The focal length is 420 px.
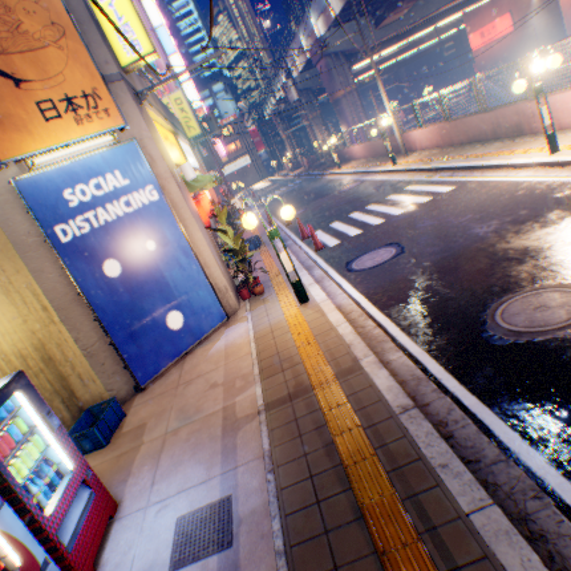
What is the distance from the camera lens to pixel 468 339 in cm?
567

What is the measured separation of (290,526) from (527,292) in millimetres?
4528

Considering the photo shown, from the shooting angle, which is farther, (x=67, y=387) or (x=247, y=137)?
(x=247, y=137)

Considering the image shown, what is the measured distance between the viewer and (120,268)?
804cm

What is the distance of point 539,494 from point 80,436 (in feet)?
21.7

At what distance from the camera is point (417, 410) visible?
4.46 metres

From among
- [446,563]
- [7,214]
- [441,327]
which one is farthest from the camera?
[7,214]

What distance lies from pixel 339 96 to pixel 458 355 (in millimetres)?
33652

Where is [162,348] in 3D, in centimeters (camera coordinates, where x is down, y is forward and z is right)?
(130, 848, -254)

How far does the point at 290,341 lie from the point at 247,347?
1013 millimetres

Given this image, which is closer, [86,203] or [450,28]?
[86,203]

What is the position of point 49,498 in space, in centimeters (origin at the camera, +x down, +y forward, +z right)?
(222, 416, -246)

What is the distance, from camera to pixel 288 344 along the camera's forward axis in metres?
7.30

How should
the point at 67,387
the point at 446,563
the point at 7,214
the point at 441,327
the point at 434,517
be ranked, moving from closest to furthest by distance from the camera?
the point at 446,563 → the point at 434,517 → the point at 441,327 → the point at 7,214 → the point at 67,387

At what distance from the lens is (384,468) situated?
3.92 meters

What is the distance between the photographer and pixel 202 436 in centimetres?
571

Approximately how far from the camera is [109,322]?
25.4ft

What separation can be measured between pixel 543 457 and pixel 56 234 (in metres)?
7.52

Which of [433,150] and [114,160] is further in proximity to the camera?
[433,150]

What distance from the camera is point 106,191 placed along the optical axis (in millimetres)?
8052

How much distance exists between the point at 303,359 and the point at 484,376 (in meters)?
2.55

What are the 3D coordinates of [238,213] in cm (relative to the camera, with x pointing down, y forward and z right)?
(-397, 2346, -269)

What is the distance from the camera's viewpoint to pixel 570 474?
343 centimetres
